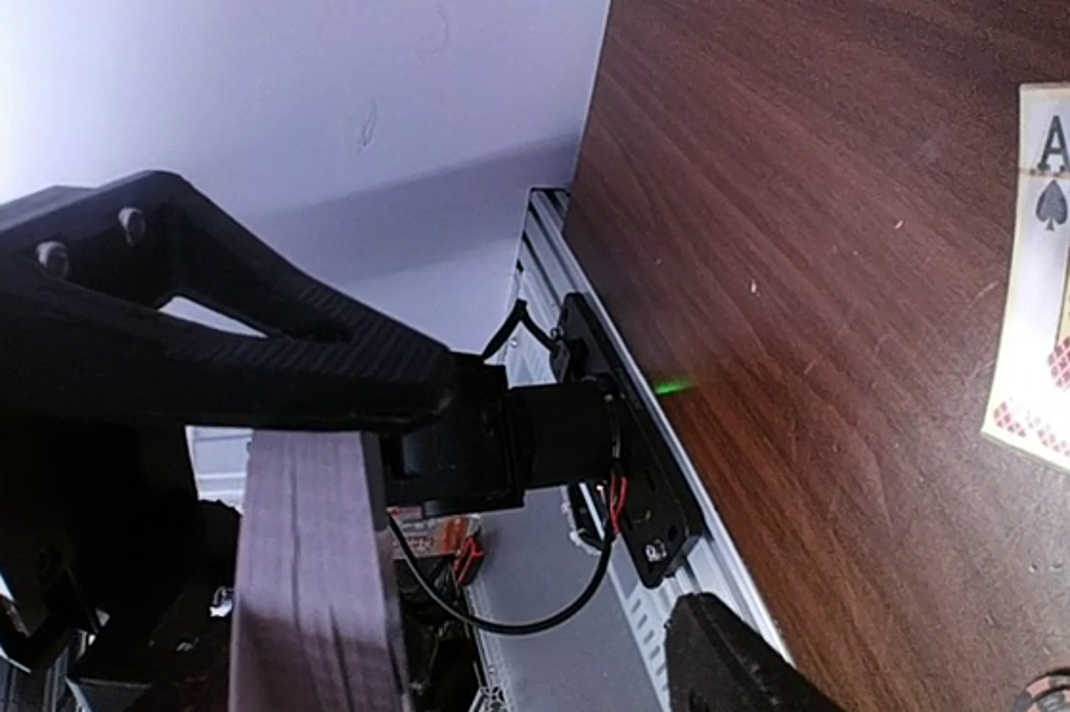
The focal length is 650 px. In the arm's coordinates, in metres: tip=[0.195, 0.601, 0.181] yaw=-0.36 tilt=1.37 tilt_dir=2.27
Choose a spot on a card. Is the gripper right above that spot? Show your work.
Card: at (1028, 416)
Going straight down, the gripper lands at: (1040, 484)
Offset right in the image ≈ 0.006 m
Offset up in the image ≈ 0.023 m
Image right, in the arm's axes = (cos(yaw), sin(yaw)) = (cos(-0.36), sin(-0.36)) = (0.936, -0.352)
Image up, in the arm's axes = (-sin(yaw), cos(yaw)) = (0.352, 0.936)
Move = offset right × image right + offset up × image up = 0.006 × (0.936, -0.352) + 0.023 × (0.352, 0.936) = (0.014, 0.019) m
New position = tip + move = (0.195, 0.601) + (0.014, 0.019) = (0.209, 0.620) m
Length of the move = √(0.014² + 0.019²) = 0.024 m
Lined up (within 0.02 m)? 0.024 ≥ 0.02, so no
